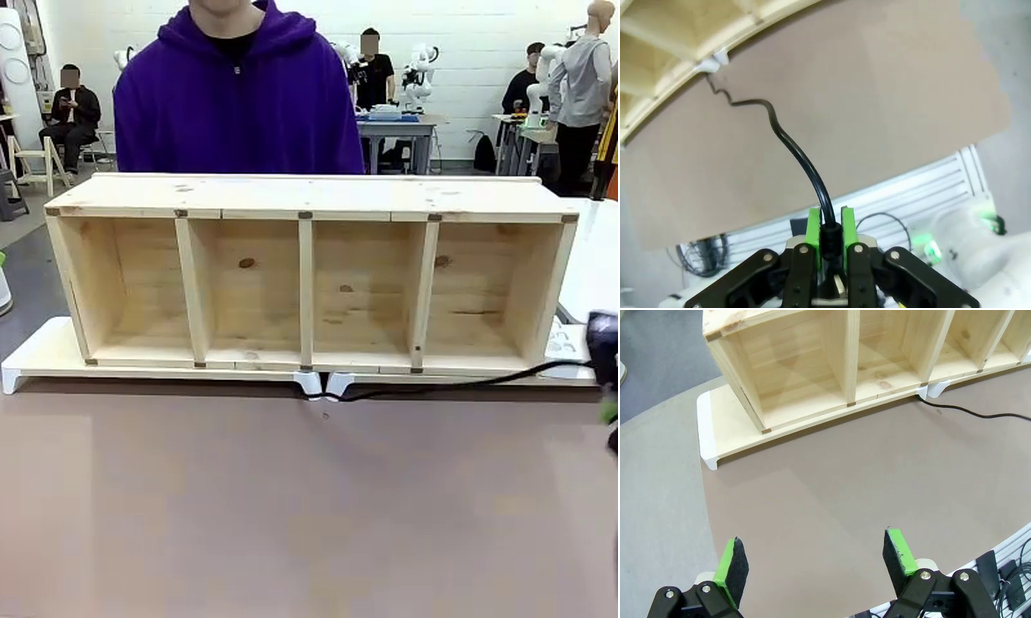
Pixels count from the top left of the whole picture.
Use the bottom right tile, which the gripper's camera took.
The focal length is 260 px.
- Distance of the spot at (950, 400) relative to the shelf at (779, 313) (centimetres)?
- 50 cm
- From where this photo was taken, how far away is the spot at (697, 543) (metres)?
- 1.31 m
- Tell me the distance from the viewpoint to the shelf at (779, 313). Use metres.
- 0.28 m
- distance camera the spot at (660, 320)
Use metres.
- 2.21 m
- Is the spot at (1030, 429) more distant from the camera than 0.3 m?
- yes
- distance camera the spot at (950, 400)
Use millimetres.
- 603 mm
